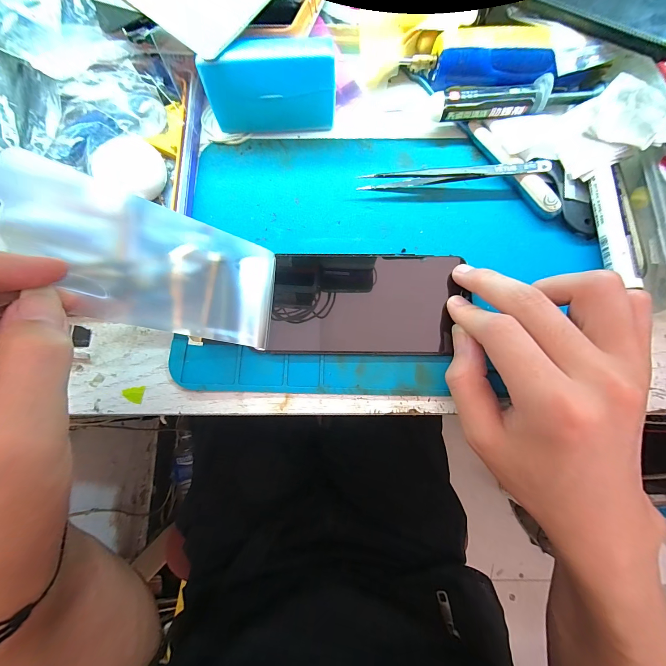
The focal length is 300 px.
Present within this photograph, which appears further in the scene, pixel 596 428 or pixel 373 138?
pixel 373 138

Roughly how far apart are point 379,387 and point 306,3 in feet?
0.885

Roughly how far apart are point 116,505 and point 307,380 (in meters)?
0.872

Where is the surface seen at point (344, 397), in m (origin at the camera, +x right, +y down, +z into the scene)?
(0.007, 0.042, 0.194)

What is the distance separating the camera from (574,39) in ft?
0.666

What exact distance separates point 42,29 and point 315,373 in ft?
0.936

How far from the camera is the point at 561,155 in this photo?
0.700 feet

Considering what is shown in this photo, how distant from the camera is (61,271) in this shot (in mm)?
134

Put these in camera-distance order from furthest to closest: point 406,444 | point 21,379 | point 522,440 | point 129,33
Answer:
point 406,444, point 129,33, point 522,440, point 21,379

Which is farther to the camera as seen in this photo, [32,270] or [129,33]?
[129,33]

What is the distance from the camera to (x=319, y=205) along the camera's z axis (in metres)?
0.224

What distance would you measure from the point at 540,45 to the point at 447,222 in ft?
0.419

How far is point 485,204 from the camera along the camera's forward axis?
220mm

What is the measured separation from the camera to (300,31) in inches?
7.98

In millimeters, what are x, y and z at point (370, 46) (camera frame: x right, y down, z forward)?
(31, -233, 240)

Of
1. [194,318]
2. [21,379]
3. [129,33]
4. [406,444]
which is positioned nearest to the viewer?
[21,379]

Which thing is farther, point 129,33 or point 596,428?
point 129,33

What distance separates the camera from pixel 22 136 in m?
0.199

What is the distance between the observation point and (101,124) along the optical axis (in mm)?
212

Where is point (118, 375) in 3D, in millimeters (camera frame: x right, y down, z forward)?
(-145, 29, 201)

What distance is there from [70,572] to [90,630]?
0.067m

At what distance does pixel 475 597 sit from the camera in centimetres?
35.3

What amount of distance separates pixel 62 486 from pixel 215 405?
0.082m
